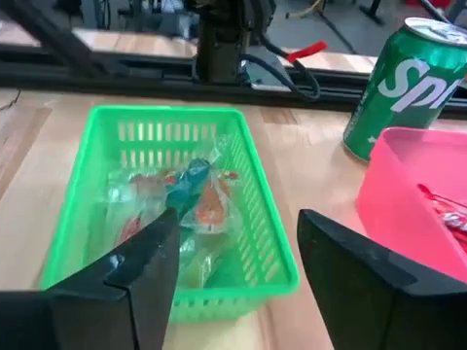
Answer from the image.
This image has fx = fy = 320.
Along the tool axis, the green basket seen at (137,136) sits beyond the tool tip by 0.14 m.
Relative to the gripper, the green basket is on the left.
